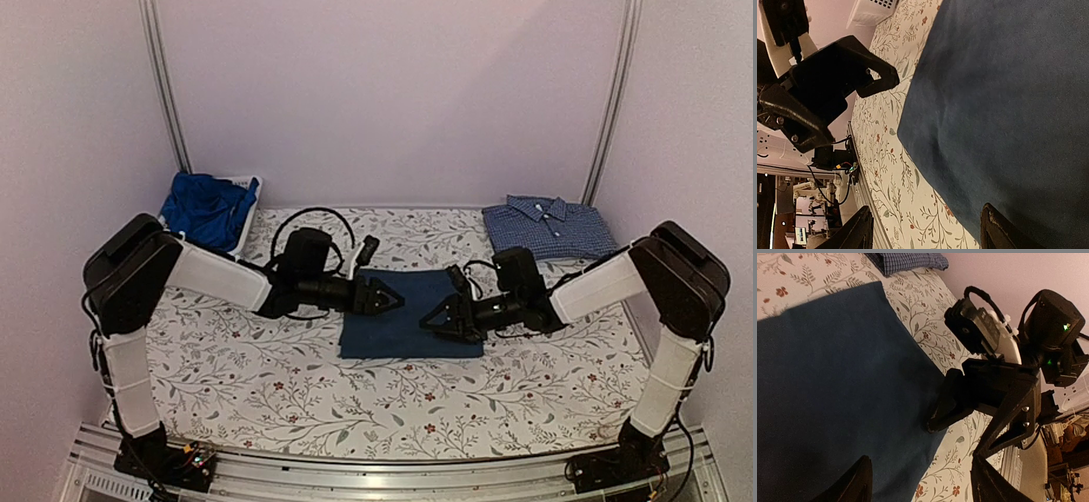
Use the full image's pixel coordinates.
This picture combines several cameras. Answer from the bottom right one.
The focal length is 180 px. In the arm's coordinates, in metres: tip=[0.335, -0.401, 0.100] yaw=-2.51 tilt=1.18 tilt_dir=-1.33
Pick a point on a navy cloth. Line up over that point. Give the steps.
Navy cloth: pixel (835, 382)
Where the gripper would land: (869, 466)
Error right in the picture ~ -0.046 m
Error up in the picture ~ 0.066 m
Picture right, in the arm's axes = (cos(yaw), sin(yaw)) = (cos(-2.51), sin(-2.51)) = (-0.807, -0.590)
Picture up, in the arm's axes = (-sin(yaw), cos(yaw)) = (0.590, -0.807)
Move = error right * picture right + error up * picture up = -0.046 * (-0.807, -0.590) + 0.066 * (0.590, -0.807) = (0.076, -0.026) m
Target = tip + move = (0.335, -0.401) + (0.076, -0.026) = (0.411, -0.427) m
Length of the move = sqrt(0.076**2 + (-0.026)**2) = 0.080 m
Lined up before moving (within 0.02 m)? 0.080 >= 0.02, so no
